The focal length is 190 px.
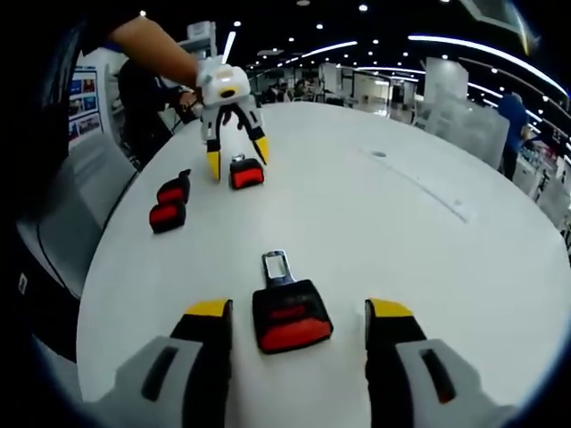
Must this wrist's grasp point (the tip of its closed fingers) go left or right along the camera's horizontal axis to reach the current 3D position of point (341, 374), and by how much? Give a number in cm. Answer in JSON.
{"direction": "right", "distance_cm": 2.9}

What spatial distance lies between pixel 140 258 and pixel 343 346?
24.0 cm

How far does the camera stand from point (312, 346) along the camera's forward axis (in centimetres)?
11.3

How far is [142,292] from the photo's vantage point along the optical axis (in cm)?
14.0

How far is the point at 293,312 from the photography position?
9.6 cm

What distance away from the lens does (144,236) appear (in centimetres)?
20.5

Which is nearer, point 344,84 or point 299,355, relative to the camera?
point 299,355

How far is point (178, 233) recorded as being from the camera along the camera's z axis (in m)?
0.210

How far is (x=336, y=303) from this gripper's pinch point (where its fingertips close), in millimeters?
35

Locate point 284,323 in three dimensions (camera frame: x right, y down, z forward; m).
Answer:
(-0.005, 0.058, 0.093)

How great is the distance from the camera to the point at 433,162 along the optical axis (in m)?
0.375

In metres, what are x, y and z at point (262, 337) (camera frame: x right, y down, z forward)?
(-0.017, 0.068, 0.091)

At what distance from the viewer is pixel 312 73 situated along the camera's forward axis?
4765 millimetres

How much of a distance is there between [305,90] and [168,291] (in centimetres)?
587.8

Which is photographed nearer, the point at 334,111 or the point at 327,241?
the point at 327,241

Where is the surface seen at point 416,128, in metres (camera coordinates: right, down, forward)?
(0.623, -0.453, 0.722)

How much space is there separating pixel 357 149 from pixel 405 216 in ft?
0.821

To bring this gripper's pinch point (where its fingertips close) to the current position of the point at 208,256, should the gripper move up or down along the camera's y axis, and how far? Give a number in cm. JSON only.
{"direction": "up", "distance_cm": 2.2}

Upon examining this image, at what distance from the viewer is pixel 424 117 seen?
195.9cm

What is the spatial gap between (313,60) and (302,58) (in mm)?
382

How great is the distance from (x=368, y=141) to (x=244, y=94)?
364 millimetres

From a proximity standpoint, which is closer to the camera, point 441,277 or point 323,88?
point 441,277

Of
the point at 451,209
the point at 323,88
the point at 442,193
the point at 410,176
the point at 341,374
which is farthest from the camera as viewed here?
the point at 323,88

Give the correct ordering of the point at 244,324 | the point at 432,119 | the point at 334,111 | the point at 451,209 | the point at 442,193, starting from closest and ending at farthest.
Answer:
the point at 244,324 < the point at 451,209 < the point at 442,193 < the point at 432,119 < the point at 334,111

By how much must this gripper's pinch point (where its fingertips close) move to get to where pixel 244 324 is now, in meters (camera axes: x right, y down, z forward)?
(-0.042, 0.021, 0.002)

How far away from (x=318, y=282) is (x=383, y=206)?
147mm

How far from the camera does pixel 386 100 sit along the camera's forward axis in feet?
14.859
